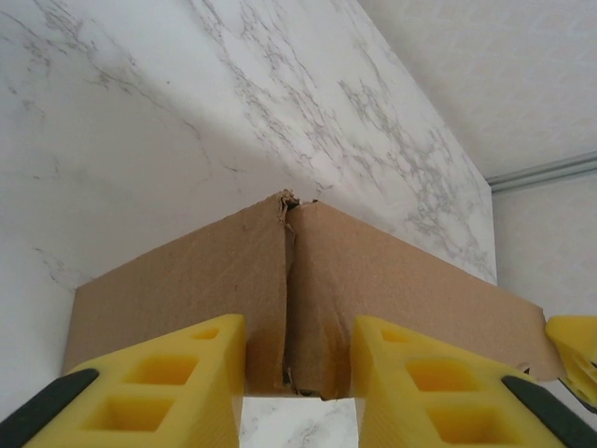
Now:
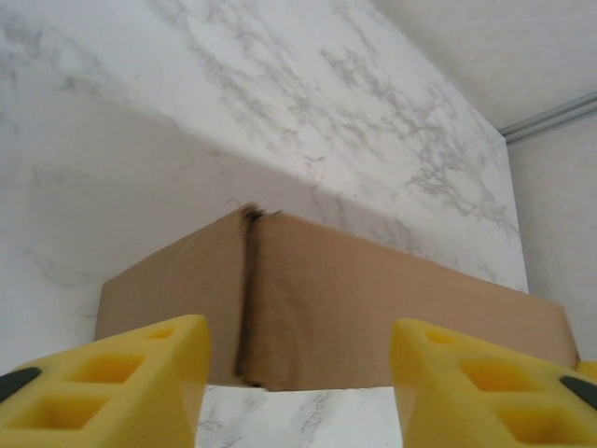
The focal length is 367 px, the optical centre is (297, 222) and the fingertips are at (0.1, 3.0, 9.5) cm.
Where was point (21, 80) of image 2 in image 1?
[55, 69]
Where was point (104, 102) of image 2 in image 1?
[134, 103]
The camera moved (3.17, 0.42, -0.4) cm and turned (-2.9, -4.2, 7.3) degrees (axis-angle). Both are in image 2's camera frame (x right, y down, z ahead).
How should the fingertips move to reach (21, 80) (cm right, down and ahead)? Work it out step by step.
Same point in image 1: (55, 69)
Lens distortion: small
Without the rotation = (55, 69) rotated by (2.9, 4.2, -7.3) degrees = (70, 84)
Disparity in x = 70 - 21 = 49 px
Pixels from centre = 70 - 297 = -227 px
Depth = (focal length * move right - pixels from centre * move ahead) / disparity = (367 * 3.17 - (-227) * (-0.4)) / 49 = (1163.39 - 90.8) / 49 = 1072.59 / 49 = 21.9 cm
Right of the camera ~ -16.7 cm
Down from the camera ~ -8.5 cm
From the fingertips = (right, down, depth) - fingertips = (-16.7, -8.5, 21.9) - (0.1, 3.0, 9.5) = (-16.8, -11.5, 12.4) cm
Would closing now pinch that exact spot? no
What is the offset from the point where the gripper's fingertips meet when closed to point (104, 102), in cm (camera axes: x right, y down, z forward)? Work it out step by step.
Same point in image 1: (134, 103)
Lens distortion: small
Without the rotation = (134, 103) rotated by (2.9, 4.2, -7.3) degrees = (148, 106)
Disparity in x = 148 - 104 = 44 px
Pixels from centre = 148 - 297 = -149 px
Depth = (focal length * move right - pixels from centre * move ahead) / disparity = (367 * 3.17 - (-149) * (-0.4)) / 44 = (1163.39 - 59.6) / 44 = 1103.79 / 44 = 25.1 cm
Right of the camera ~ -13.4 cm
Down from the camera ~ -8.3 cm
From the fingertips = (right, down, depth) - fingertips = (-13.4, -8.3, 25.1) - (0.1, 3.0, 9.5) = (-13.5, -11.3, 15.6) cm
Would closing now pinch that exact spot? no
